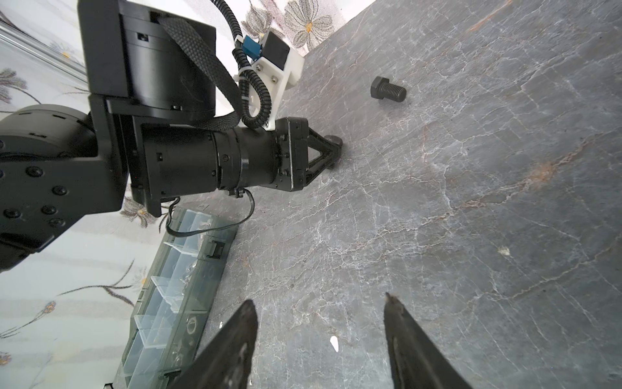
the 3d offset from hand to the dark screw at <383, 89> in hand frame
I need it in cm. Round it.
right by 8 cm, then up by 7 cm, then forward by 22 cm
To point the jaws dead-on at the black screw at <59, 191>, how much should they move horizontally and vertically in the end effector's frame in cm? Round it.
left by 15 cm, then up by 3 cm
